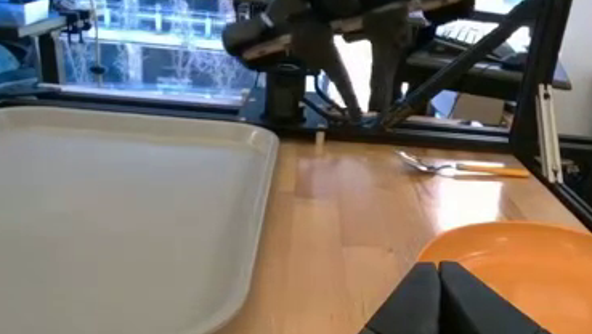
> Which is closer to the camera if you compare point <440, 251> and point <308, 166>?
Point <440, 251> is nearer.
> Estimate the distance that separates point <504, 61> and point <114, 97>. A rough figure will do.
roughly 64 centimeters
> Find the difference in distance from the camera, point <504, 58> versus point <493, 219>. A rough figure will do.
It's 37 centimeters farther away.
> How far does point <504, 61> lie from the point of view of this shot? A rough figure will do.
It's roughly 90 centimeters from the lens.
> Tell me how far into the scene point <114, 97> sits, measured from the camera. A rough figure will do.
Estimated at 79 centimeters.
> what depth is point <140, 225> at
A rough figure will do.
Around 48 centimeters.
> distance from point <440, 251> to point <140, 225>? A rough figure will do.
Straight line: 26 centimeters.
